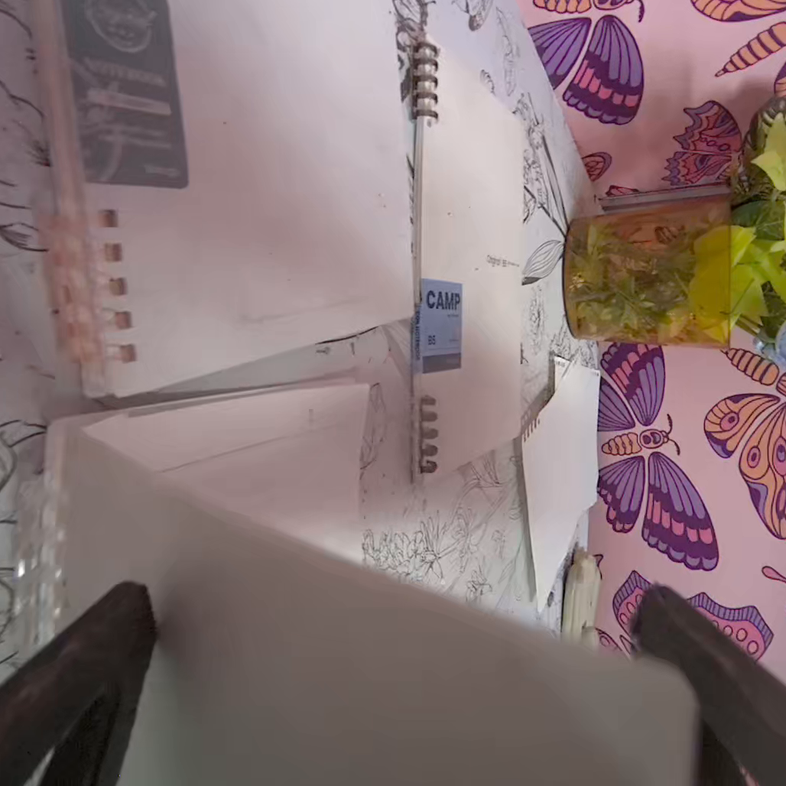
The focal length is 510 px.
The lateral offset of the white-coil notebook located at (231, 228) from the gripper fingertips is 62 millimeters to the left.
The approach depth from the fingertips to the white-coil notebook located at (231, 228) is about 125 millimeters.
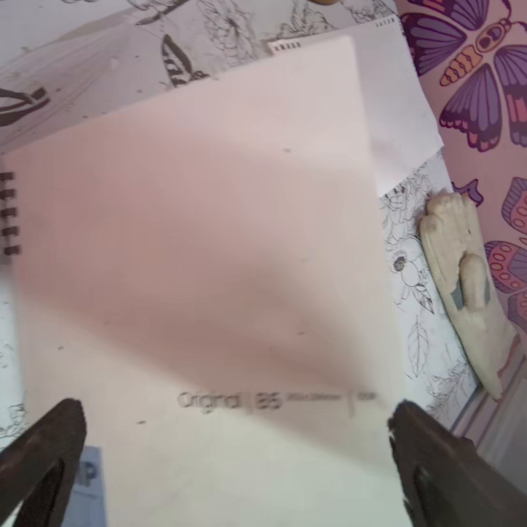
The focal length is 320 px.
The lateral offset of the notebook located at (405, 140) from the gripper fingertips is 206 millimeters to the right.
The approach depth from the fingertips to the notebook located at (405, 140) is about 343 millimeters.
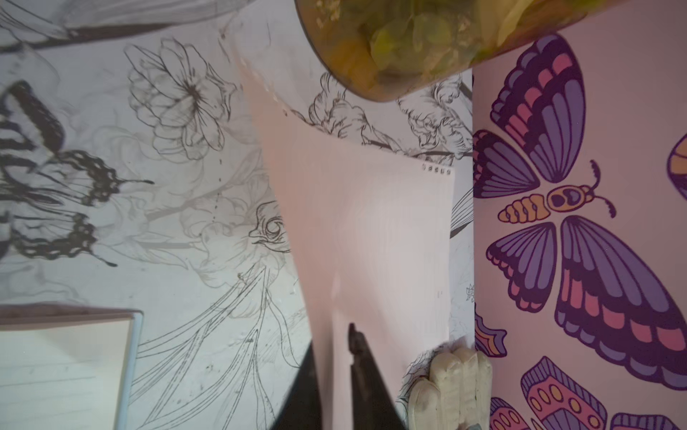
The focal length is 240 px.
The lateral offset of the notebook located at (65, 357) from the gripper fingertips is 139 millimeters to the left.
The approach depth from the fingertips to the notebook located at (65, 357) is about 15 millimeters.
